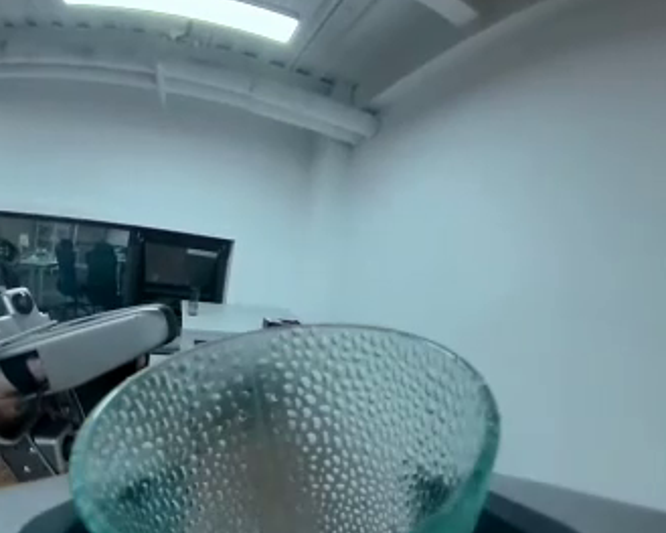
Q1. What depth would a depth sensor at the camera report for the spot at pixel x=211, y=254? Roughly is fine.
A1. 3.0 m

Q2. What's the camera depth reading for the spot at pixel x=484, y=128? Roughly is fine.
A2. 1.4 m

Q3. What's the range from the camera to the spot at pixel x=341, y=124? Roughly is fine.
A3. 2.3 m

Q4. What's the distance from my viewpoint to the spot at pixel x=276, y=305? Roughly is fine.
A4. 2.9 m

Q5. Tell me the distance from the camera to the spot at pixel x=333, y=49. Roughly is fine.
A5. 2.2 m

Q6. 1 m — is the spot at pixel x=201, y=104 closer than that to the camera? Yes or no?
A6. no

